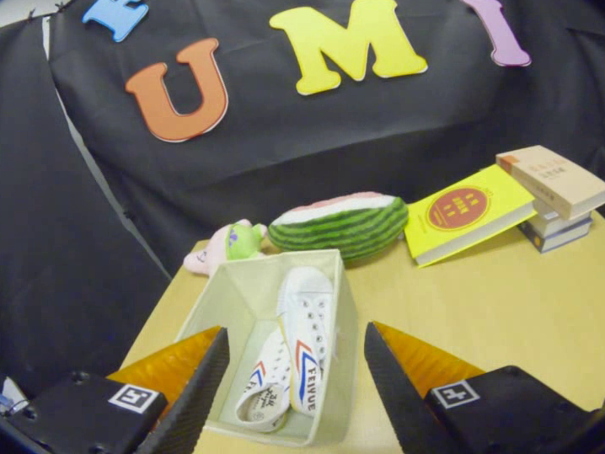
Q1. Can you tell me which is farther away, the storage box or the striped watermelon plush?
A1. The striped watermelon plush.

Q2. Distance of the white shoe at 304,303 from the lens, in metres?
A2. About 0.319 m.

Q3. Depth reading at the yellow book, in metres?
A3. About 0.455 m.

